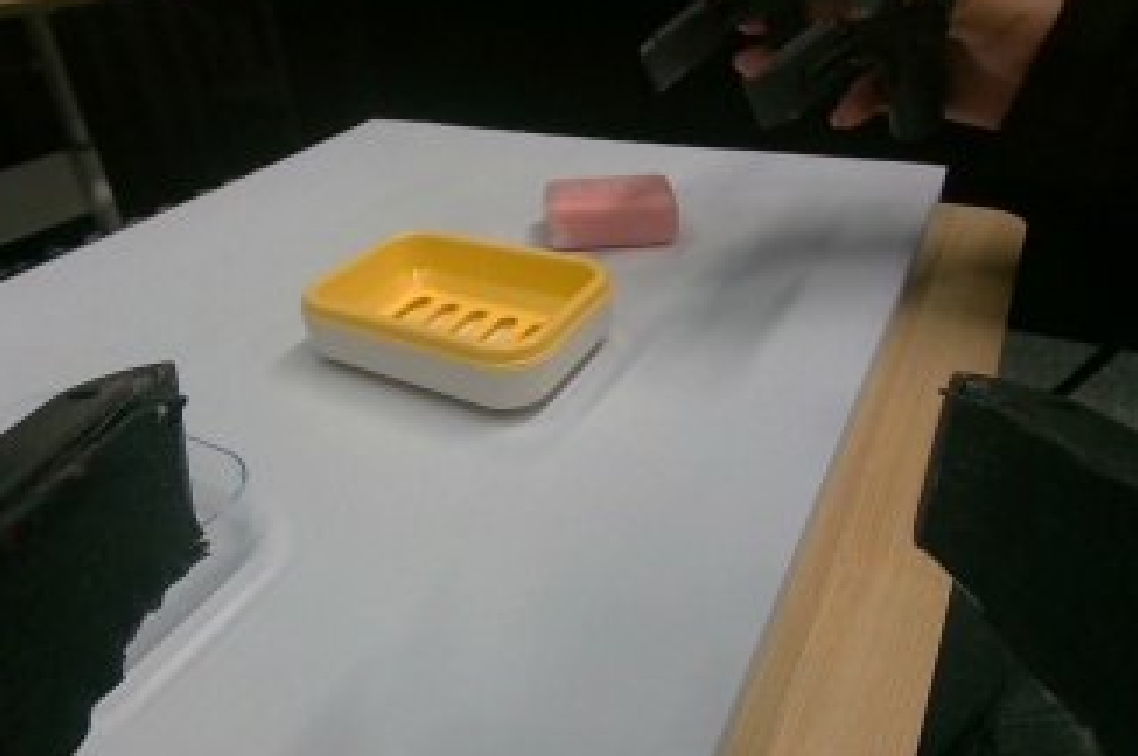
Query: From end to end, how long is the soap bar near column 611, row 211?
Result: About 2.9 inches.
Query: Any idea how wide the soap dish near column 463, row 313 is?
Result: About 5.4 inches.
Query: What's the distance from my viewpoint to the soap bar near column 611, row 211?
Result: About 17.2 inches.
